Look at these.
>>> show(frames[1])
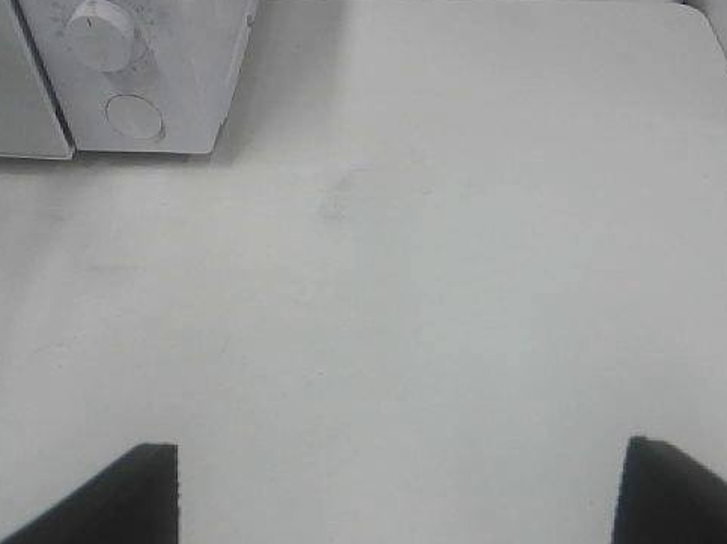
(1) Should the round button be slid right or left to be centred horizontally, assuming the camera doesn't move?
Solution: right
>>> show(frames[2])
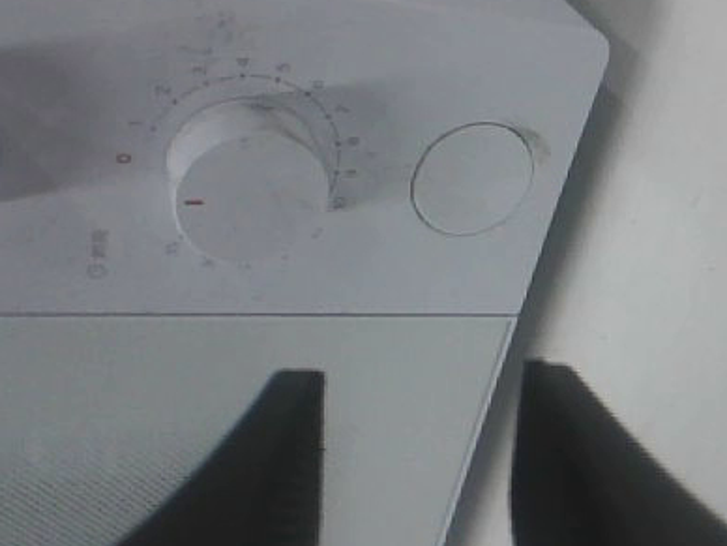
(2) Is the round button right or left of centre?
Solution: right
